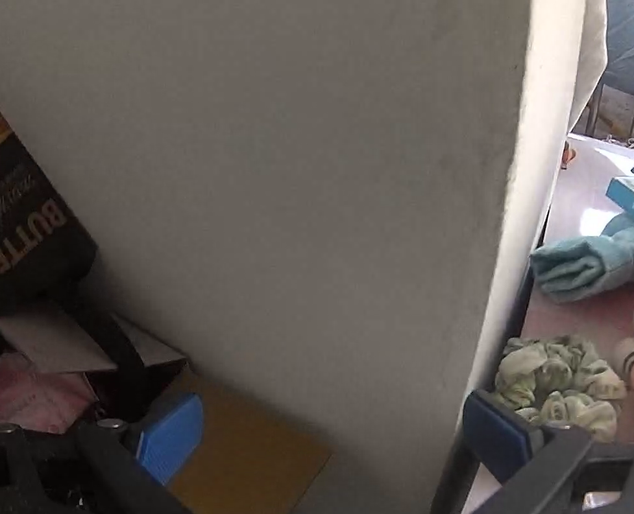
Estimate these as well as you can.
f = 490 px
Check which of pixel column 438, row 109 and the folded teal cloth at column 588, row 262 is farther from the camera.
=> The folded teal cloth at column 588, row 262
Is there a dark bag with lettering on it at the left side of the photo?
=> Yes, a dark bag with lettering is at the left edge.
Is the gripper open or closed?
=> The gripper is open, with its two fingers spread apart.
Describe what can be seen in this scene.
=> A plain pale wall fills most of the view, with its edge running down the right side. To the left are a dark bag with lettering and some cardboard, and to the right is a surface holding a teal cloth and pale green scrunched fabric. Two gripper fingers with blue pads reach in from the bottom.
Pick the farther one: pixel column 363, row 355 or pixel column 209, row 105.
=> Pixel column 363, row 355
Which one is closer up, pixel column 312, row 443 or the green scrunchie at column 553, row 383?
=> The green scrunchie at column 553, row 383
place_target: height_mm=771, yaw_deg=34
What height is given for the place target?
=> The place target's height is 771 mm.
